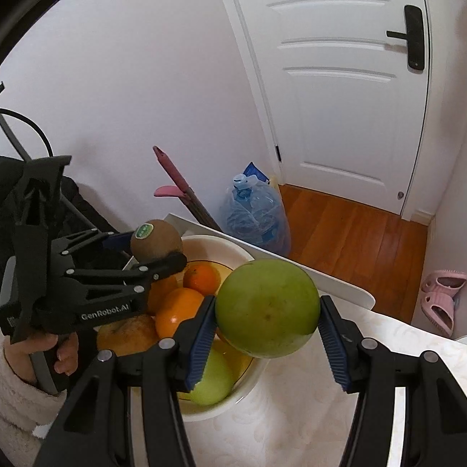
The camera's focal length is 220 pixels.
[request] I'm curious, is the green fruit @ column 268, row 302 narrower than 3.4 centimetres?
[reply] No.
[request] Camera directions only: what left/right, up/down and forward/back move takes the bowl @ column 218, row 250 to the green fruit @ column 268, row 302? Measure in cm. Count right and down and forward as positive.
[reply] 5.3, 1.8, -14.8
